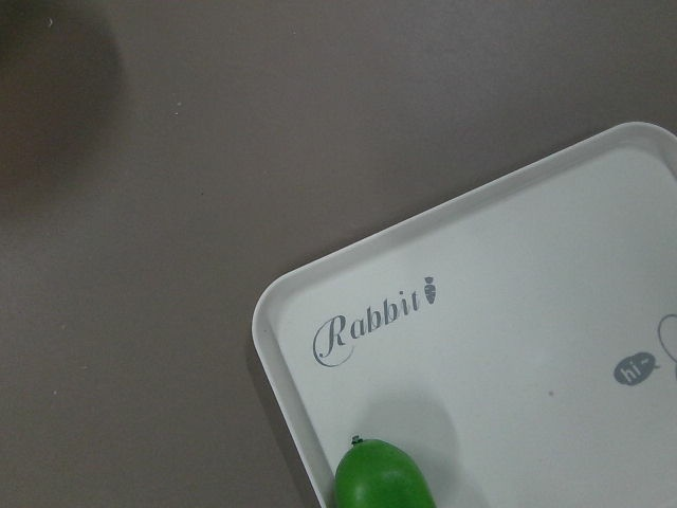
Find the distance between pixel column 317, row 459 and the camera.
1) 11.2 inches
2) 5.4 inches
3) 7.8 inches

1)

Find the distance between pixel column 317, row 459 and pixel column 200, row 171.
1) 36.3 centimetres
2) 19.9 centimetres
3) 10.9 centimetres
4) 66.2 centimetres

2)

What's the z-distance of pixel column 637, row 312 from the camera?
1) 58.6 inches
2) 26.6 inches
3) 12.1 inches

3)

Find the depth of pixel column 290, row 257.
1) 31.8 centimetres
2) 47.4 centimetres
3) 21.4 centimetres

1)

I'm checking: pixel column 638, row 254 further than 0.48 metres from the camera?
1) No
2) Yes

1)

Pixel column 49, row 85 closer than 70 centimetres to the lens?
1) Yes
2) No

1)

